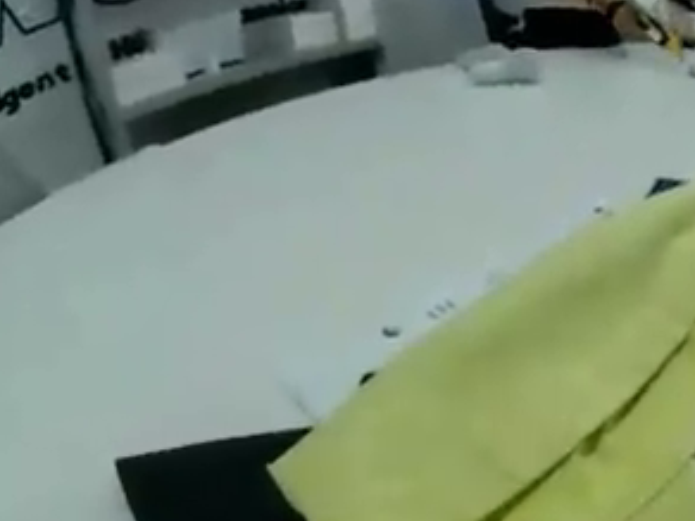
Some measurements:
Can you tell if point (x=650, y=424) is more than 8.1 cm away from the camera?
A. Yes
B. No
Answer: A
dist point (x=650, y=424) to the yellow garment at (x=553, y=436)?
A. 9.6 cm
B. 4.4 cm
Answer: B
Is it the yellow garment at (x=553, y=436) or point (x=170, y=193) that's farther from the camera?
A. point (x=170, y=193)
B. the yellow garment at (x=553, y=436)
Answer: A
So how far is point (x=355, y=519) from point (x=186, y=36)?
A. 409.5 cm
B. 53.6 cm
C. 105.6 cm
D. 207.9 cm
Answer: D
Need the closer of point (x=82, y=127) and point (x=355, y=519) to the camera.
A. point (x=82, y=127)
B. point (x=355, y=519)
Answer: B
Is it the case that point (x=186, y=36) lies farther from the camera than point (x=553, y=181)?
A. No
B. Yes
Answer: B
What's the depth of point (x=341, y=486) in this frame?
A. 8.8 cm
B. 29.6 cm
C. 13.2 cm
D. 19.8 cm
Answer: C
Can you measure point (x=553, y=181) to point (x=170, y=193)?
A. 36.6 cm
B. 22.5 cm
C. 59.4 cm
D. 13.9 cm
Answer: A
